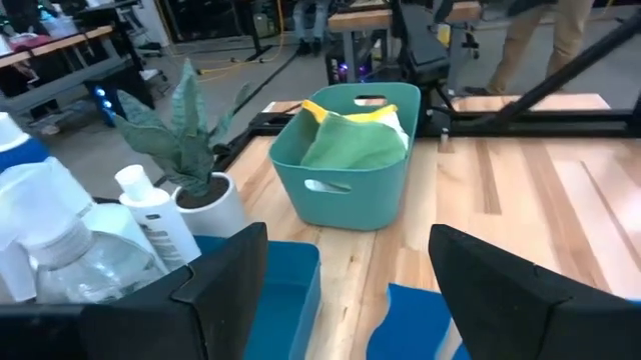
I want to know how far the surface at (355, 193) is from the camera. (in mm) That's 413 millimetres.
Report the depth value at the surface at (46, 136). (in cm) I'd say 330.2 centimetres.
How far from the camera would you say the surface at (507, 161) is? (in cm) Roughly 54.5 centimetres.
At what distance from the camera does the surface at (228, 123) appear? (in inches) The depth is 16.4 inches.
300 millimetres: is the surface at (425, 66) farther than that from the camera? yes
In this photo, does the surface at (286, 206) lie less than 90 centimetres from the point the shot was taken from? yes
